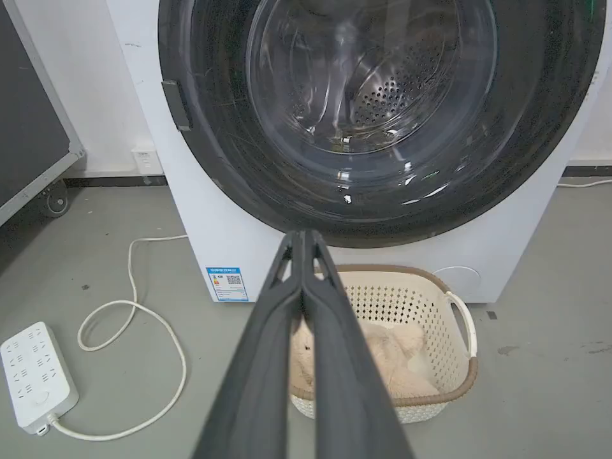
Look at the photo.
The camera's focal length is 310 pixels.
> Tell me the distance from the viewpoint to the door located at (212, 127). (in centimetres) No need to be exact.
About 40 cm
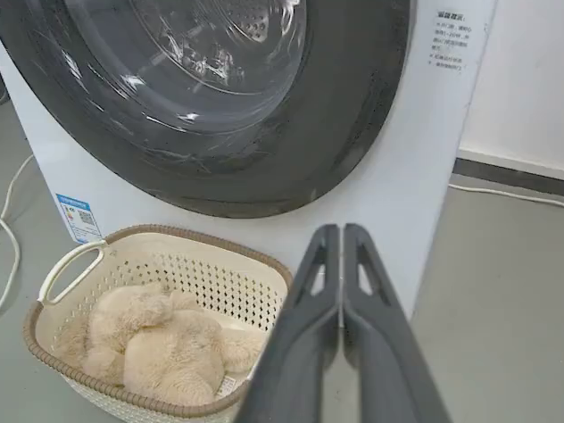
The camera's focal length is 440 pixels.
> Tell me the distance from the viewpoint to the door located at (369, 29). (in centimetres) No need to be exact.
About 34 cm
